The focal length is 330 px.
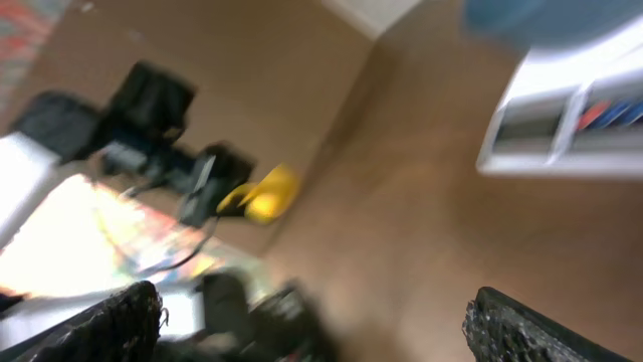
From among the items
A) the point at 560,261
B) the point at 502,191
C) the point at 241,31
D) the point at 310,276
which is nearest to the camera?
the point at 560,261

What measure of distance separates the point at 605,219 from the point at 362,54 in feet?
3.143

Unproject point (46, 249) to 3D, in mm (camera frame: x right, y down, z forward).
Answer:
(-781, 200, 928)

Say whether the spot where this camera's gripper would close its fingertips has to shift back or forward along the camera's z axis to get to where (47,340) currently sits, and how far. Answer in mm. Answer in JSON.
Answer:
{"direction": "back", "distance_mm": 34}

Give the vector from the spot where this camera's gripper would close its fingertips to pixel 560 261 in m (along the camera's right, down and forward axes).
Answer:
(0.161, 0.019, 0.120)

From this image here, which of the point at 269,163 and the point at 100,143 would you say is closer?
the point at 100,143

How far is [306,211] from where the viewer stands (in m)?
0.786

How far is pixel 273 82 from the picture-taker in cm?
98.8

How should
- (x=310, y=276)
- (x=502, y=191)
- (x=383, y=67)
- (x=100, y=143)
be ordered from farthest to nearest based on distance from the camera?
(x=383, y=67) → (x=310, y=276) → (x=100, y=143) → (x=502, y=191)

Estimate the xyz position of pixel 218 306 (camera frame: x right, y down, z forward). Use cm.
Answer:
(-11.9, 15.0, 38.7)

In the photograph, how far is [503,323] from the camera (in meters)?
0.079

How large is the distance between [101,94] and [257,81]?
422 mm

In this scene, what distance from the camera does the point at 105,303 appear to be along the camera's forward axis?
0.076 metres

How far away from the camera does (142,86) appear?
35.9 centimetres

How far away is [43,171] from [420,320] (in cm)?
40.4

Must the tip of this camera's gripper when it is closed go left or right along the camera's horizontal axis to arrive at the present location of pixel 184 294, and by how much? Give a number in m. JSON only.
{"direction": "left", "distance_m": 0.158}

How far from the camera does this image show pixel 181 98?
37.2cm

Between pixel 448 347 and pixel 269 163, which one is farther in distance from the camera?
pixel 269 163

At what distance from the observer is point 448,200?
0.345 m

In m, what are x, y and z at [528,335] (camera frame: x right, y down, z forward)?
(0.046, 0.034, 0.070)

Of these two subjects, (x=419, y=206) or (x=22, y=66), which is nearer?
(x=419, y=206)

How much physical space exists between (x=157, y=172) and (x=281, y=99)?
679 millimetres

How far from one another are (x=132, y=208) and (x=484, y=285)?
37.91 inches

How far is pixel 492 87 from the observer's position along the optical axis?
0.370m

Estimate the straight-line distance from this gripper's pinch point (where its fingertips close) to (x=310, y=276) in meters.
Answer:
0.501

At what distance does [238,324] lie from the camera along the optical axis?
0.391 meters

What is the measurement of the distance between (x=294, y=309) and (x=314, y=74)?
0.750m
